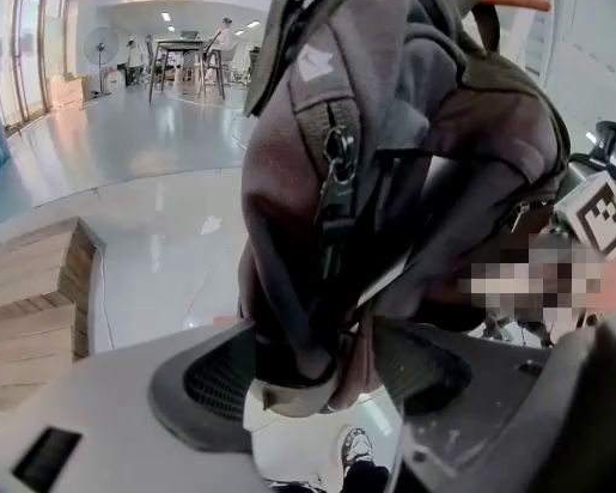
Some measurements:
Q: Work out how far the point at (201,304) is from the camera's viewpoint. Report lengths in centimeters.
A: It's 60.4 centimeters away.
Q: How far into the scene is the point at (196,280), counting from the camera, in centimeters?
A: The point at (196,280) sits about 65.5 centimeters away.
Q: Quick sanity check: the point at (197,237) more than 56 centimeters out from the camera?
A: Yes.
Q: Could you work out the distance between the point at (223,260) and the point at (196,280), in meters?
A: Approximately 0.140 meters.
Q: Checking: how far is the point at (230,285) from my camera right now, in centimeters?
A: Roughly 68.3 centimeters from the viewpoint.
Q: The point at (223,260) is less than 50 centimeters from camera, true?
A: No.
